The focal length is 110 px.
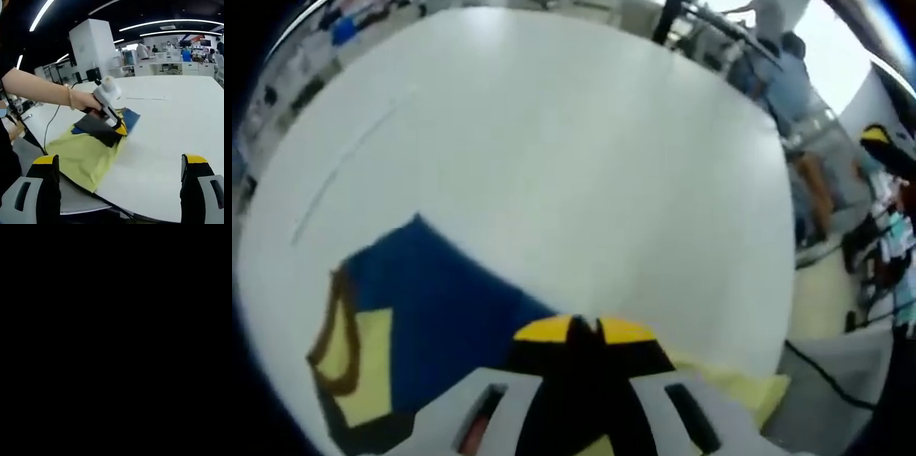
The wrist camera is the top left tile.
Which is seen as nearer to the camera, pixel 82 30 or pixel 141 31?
pixel 82 30

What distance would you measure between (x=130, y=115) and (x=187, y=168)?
0.445 metres

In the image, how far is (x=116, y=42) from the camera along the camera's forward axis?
16.806ft

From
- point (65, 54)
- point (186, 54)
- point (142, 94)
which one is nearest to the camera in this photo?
point (142, 94)

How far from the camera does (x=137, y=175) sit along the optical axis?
248mm

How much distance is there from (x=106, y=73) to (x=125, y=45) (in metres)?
3.302

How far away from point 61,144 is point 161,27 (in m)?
6.843

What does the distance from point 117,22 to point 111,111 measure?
5006 millimetres

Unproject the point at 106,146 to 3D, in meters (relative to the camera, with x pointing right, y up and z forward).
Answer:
(-0.020, -0.126, 0.371)

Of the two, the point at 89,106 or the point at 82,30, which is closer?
the point at 89,106

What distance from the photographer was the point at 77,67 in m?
3.443

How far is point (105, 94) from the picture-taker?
12.03 inches

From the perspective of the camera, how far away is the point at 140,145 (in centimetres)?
34.4

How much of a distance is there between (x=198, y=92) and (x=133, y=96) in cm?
45.6

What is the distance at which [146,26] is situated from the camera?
14.089 feet

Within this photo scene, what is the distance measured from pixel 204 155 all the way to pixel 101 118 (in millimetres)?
351

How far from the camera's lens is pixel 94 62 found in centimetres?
297.1

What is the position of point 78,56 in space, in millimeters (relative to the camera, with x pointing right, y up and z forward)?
(-1148, 1849, 3151)

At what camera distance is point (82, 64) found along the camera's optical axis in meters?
3.228

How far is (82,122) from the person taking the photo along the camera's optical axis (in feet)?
1.860

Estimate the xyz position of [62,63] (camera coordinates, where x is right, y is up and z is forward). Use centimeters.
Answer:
(-290.0, 274.9, 520.9)

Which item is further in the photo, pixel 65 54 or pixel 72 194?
pixel 65 54

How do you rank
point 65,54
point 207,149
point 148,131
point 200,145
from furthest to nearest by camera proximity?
point 65,54 → point 148,131 → point 200,145 → point 207,149
